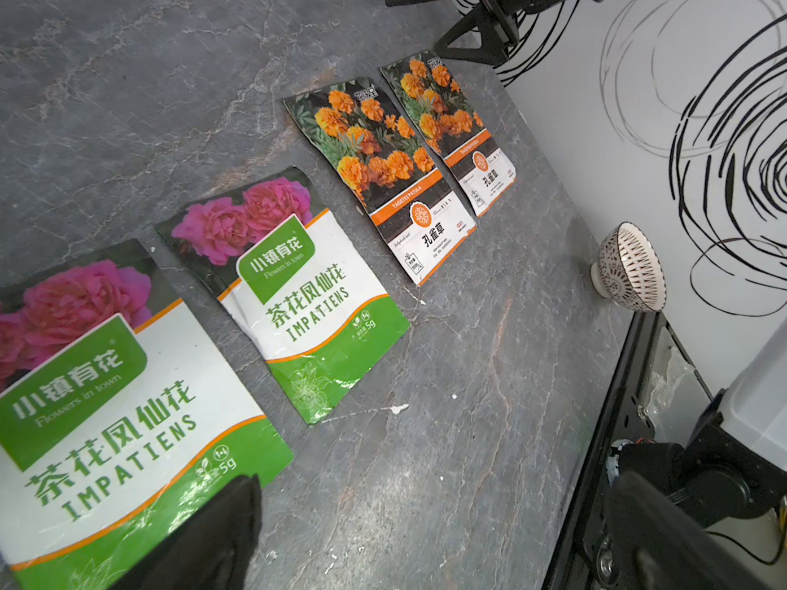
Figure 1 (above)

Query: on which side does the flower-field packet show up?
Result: left
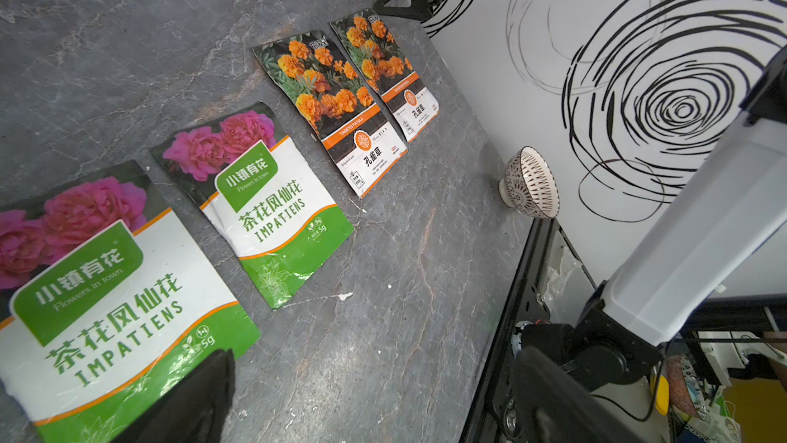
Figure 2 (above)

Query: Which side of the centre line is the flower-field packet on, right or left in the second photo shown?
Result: left
